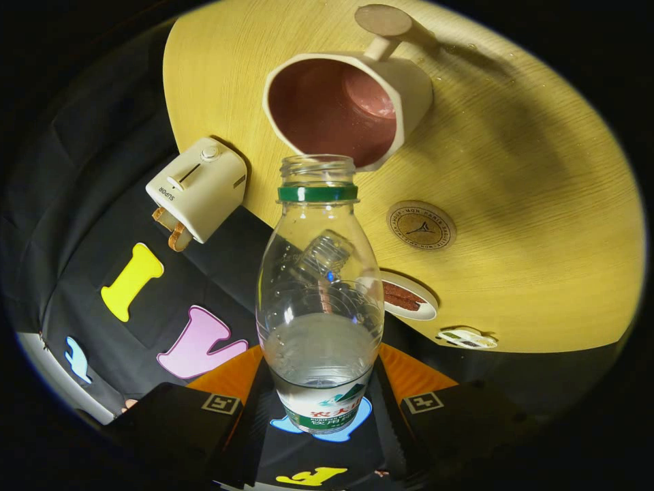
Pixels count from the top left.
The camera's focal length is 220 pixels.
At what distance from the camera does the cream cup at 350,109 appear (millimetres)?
154 mm
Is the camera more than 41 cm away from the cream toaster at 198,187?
no
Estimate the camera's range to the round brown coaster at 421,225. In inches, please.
11.0 in
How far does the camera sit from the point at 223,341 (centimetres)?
54.7 cm
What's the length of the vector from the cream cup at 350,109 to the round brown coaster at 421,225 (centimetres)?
19.2 cm
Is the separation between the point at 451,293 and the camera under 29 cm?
no
